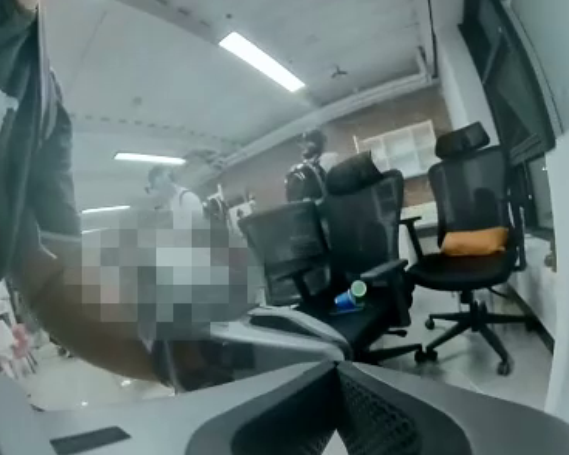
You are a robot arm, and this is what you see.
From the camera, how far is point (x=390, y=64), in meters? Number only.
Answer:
2.63
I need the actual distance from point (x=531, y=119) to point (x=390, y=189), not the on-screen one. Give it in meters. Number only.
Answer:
1.43
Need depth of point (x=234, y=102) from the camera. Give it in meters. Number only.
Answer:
3.27
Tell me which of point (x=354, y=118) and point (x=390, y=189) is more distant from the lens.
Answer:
point (x=354, y=118)
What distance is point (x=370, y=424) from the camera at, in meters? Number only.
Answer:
0.07
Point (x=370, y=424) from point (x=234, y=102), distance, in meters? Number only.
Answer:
3.79
